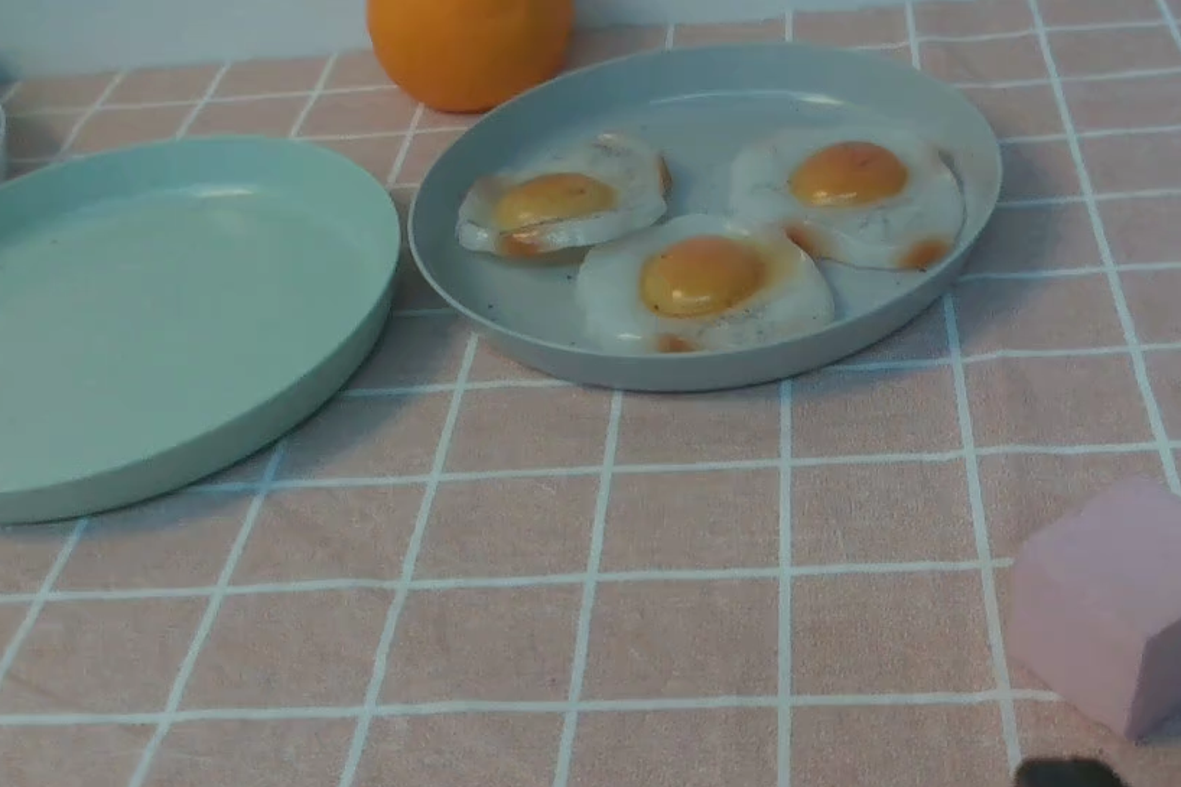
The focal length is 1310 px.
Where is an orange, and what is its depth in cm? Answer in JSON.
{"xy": [467, 48], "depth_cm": 48.9}
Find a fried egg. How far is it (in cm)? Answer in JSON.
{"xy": [852, 185], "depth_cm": 42.7}
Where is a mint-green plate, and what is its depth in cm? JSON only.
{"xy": [101, 332], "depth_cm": 42.6}
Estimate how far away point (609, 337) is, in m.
0.39
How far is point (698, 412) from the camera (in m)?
0.37
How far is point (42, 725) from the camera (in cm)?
31.1
